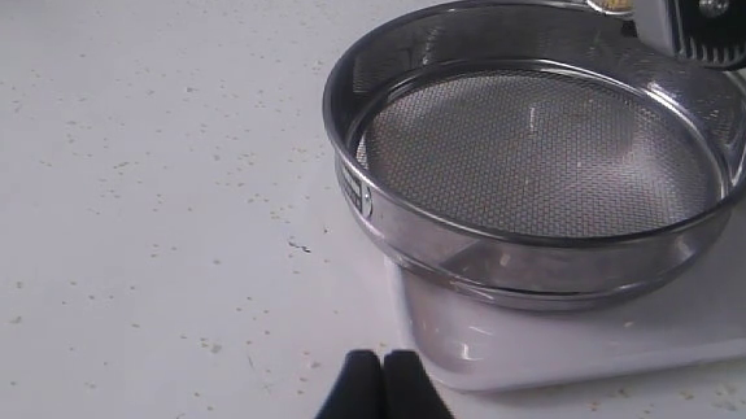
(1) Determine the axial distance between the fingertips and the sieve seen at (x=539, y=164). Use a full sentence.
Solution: The remaining forward travel before the fingers are even with the sieve seen at (x=539, y=164) is 9.2 inches.
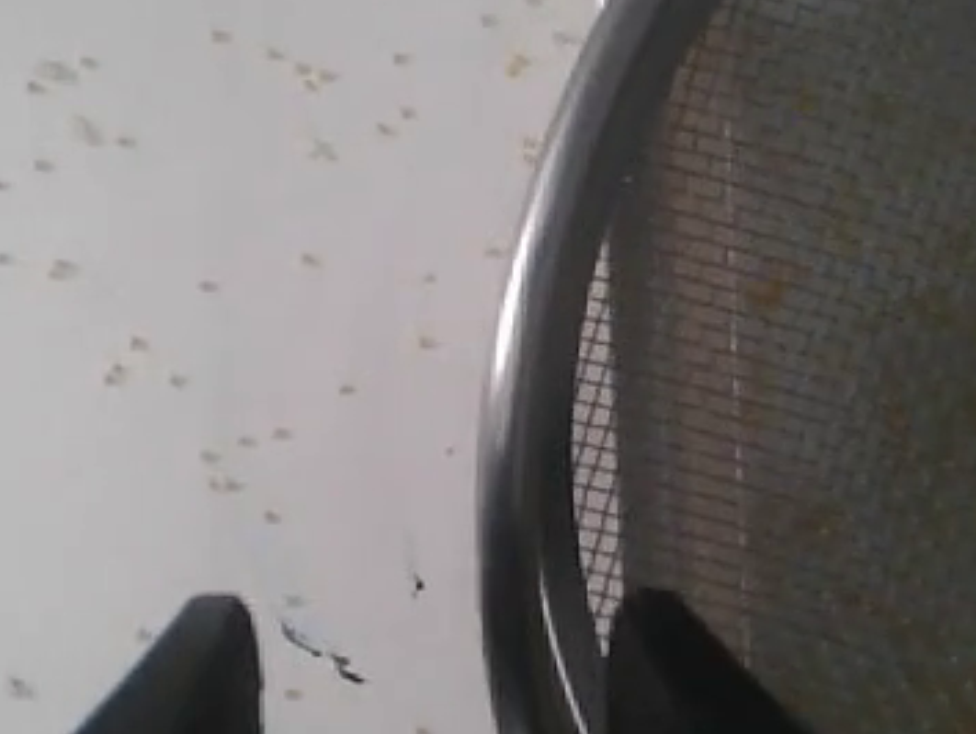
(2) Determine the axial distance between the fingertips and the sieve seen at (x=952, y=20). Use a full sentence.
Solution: The remaining forward travel before the fingers are even with the sieve seen at (x=952, y=20) is 3.2 inches.
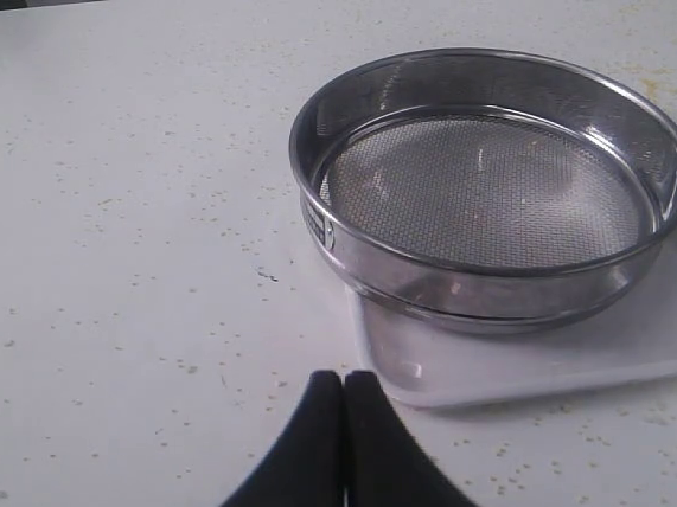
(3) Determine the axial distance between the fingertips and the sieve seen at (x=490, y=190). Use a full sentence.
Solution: The remaining forward travel before the fingers are even with the sieve seen at (x=490, y=190) is 9.5 inches.
